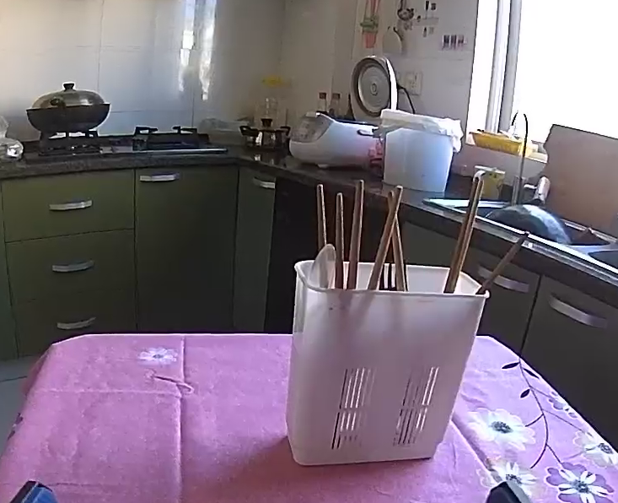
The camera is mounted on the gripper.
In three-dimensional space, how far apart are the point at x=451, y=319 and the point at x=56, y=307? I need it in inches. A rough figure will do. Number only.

66

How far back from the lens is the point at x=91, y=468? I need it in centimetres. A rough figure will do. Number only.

36

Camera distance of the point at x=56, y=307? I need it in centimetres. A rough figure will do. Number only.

170

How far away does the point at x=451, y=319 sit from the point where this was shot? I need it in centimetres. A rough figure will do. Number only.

38

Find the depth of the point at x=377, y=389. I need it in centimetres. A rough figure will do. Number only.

38

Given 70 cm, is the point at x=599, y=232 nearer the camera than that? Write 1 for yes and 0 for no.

0

